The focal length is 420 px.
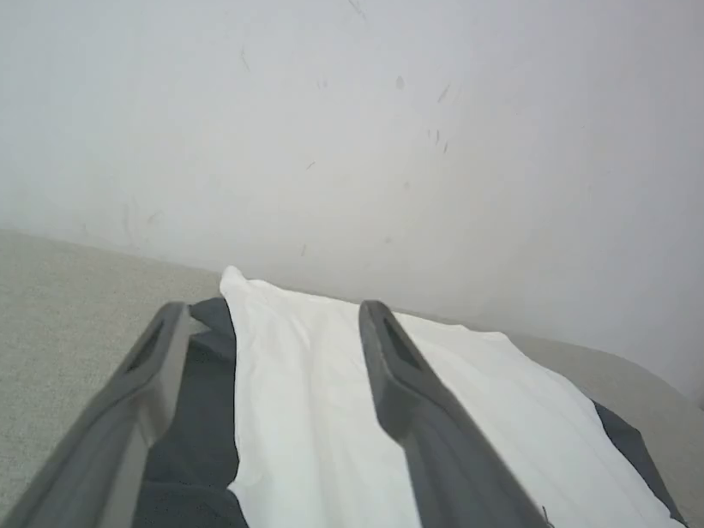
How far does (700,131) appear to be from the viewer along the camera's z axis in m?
0.713

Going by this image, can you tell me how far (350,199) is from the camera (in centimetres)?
63.3

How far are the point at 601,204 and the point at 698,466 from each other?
0.425 m

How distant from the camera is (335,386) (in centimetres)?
33.2

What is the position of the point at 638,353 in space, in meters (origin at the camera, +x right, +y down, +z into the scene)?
(0.567, 0.179, 0.923)

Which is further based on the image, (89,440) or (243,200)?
(243,200)

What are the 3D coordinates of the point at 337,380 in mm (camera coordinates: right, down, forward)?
(-13, 92, 341)

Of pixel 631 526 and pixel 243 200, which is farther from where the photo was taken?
pixel 243 200

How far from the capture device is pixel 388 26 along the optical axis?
0.536 meters

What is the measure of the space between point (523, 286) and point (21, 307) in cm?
73.3

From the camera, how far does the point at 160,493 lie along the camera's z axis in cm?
20.0

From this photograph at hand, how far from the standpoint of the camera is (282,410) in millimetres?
287

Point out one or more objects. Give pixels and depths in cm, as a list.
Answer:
- garment (325,434): 28.7 cm

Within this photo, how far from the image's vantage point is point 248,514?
0.215 m

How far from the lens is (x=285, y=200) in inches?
24.01

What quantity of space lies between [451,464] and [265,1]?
0.560 meters

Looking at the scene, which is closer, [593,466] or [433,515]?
[433,515]

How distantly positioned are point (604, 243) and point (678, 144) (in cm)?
18.3
